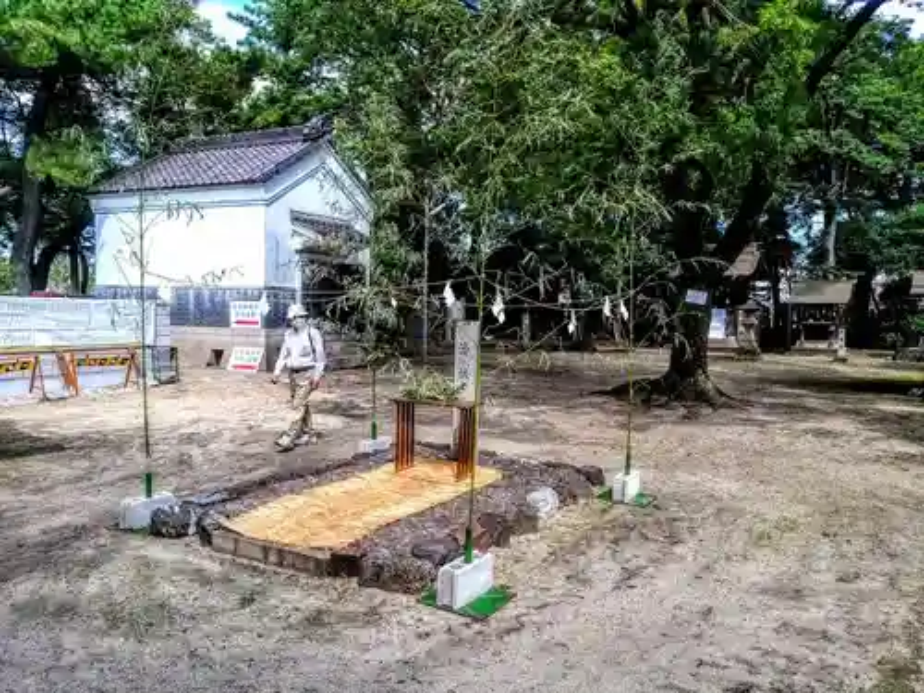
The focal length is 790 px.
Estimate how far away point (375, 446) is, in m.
9.289
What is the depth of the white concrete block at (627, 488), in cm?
773.4
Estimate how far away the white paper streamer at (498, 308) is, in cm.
613.7
